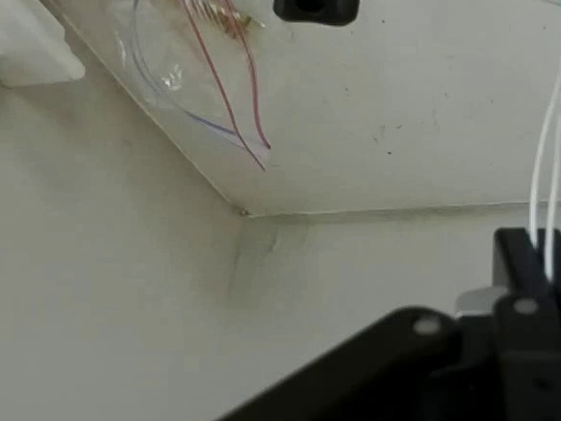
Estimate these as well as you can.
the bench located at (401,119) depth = 0.54 m
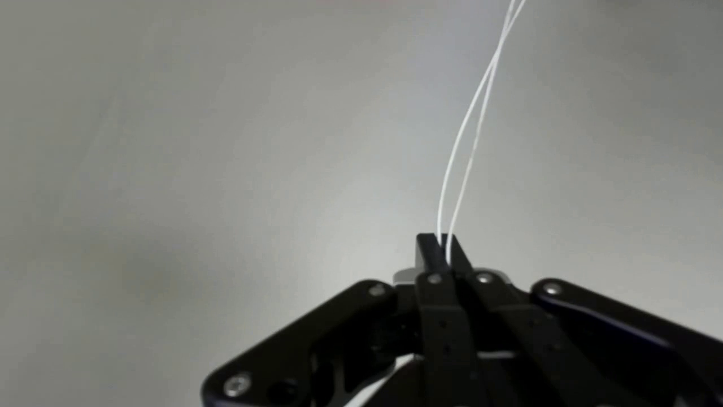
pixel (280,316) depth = 0.43 m
